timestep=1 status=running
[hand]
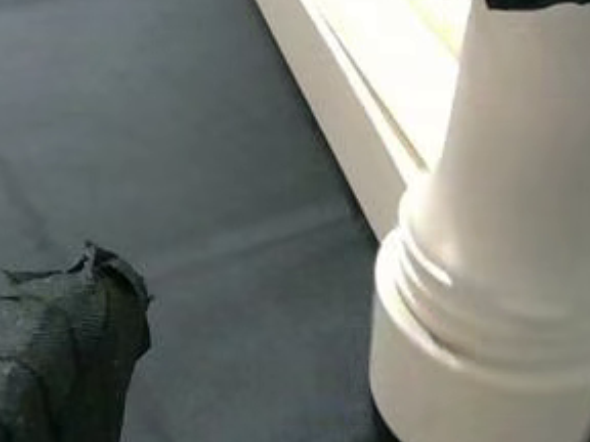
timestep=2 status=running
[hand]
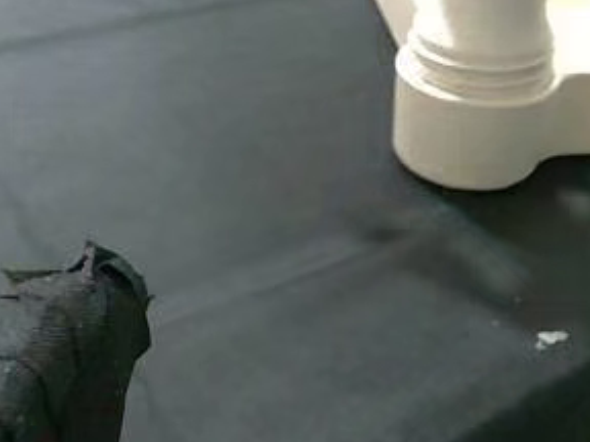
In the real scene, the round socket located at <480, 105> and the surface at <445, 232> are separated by 43 millimeters, point to point.
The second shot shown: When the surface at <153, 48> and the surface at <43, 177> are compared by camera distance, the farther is the surface at <153, 48>.
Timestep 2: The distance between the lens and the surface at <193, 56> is 376 millimeters.
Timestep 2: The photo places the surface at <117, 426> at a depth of 96 millimeters.
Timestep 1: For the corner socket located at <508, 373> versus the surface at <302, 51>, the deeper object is the surface at <302, 51>.
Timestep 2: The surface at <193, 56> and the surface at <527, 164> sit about 163 millimeters from each other.
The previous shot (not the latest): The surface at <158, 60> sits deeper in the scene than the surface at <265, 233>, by 81 millimeters.
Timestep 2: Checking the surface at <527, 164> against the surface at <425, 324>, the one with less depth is the surface at <425, 324>.
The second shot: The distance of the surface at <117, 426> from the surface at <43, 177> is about 217 millimeters.
